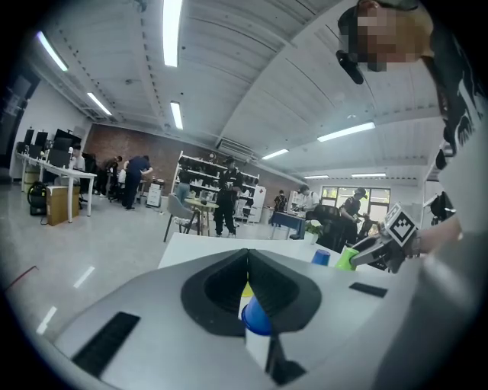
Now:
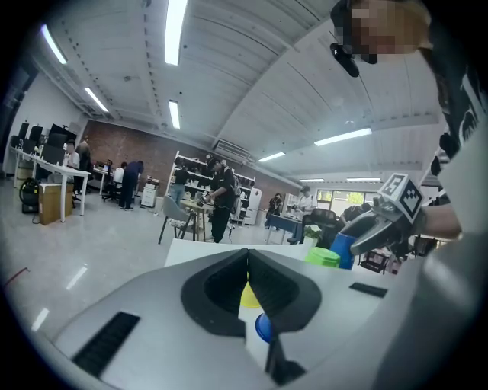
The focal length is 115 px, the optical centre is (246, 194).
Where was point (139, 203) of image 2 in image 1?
[145, 203]
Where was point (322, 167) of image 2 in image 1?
[326, 163]
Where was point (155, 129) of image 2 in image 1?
[159, 130]
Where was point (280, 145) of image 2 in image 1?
[284, 141]
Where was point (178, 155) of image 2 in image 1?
[181, 155]
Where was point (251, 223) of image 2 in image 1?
[255, 221]
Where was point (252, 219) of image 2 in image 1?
[256, 217]
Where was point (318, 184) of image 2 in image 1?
[323, 181]
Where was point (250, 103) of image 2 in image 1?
[251, 101]
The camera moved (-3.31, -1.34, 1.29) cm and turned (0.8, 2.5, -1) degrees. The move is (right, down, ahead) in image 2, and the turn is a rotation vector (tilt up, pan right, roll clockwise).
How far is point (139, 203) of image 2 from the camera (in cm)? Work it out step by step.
Same point in image 1: (145, 203)
Lens distortion: too large to triangulate
Estimated depth ≈ 296.7 cm
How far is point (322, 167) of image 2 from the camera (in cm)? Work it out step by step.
Same point in image 1: (326, 163)
Lens distortion: too large to triangulate
Estimated depth ≈ 393.2 cm
